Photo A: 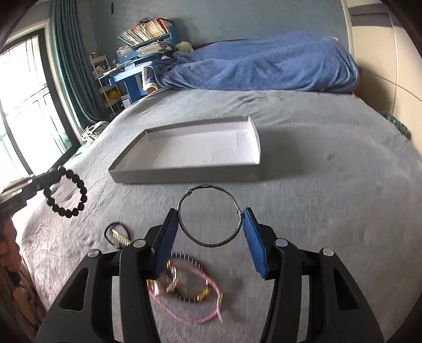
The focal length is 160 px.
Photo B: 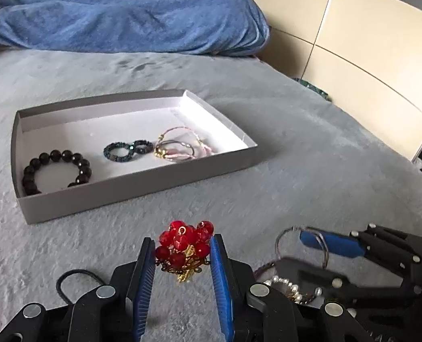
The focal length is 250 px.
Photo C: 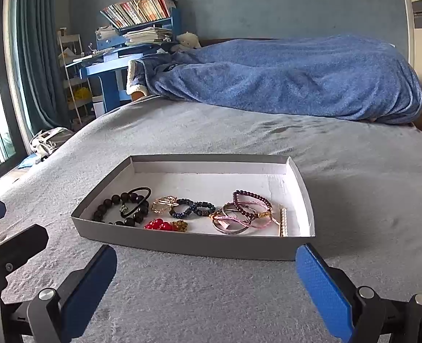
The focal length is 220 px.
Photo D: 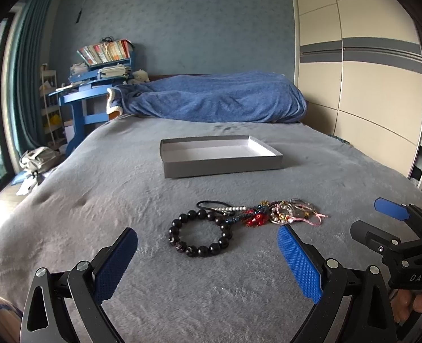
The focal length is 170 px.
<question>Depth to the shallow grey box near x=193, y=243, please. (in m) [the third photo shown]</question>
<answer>0.222 m</answer>
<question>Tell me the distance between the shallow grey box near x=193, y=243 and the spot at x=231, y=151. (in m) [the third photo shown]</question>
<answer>0.293 m</answer>
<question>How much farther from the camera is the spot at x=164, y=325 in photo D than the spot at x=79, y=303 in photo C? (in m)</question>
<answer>0.042 m</answer>
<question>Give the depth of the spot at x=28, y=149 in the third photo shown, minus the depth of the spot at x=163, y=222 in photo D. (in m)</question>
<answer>1.336 m</answer>
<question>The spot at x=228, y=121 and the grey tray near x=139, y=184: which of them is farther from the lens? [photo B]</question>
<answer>the spot at x=228, y=121</answer>
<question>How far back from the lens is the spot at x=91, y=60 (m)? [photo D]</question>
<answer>1.203 m</answer>
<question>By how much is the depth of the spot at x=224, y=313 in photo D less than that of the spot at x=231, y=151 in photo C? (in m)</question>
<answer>0.363 m</answer>
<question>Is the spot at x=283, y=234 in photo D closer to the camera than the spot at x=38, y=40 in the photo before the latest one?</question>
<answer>yes</answer>
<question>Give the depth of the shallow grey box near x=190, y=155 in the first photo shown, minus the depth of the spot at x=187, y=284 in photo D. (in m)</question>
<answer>0.190 m</answer>
